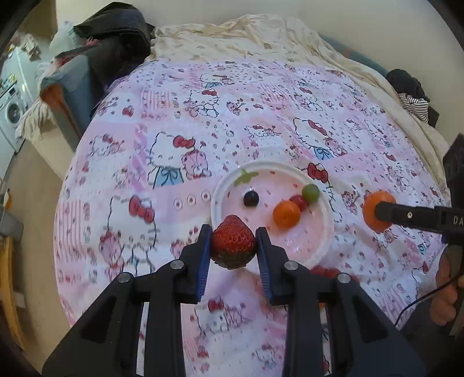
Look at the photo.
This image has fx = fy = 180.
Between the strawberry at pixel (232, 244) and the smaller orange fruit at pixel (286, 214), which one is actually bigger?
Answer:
The smaller orange fruit
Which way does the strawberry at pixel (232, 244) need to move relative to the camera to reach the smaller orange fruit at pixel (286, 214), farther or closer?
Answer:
Farther
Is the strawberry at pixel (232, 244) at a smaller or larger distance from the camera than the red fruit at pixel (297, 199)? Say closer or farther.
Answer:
Closer
